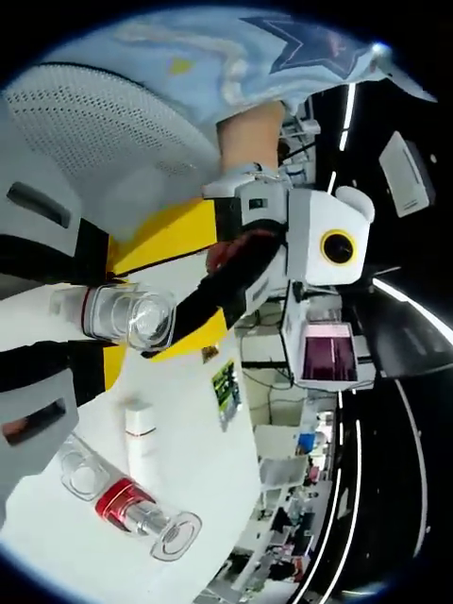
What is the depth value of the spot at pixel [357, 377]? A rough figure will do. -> 56 cm.
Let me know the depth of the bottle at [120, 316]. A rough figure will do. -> 8 cm.
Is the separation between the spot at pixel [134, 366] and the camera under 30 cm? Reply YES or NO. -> YES.
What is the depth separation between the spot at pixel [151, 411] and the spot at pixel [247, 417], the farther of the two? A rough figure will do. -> 36 cm.
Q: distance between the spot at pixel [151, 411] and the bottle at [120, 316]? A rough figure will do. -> 20 cm.
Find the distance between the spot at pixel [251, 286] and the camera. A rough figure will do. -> 13 cm.
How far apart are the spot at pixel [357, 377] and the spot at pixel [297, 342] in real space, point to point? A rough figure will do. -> 28 cm.
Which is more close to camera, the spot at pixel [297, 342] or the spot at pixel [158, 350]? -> The spot at pixel [158, 350].
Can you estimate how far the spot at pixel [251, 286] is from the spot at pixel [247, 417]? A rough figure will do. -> 58 cm.
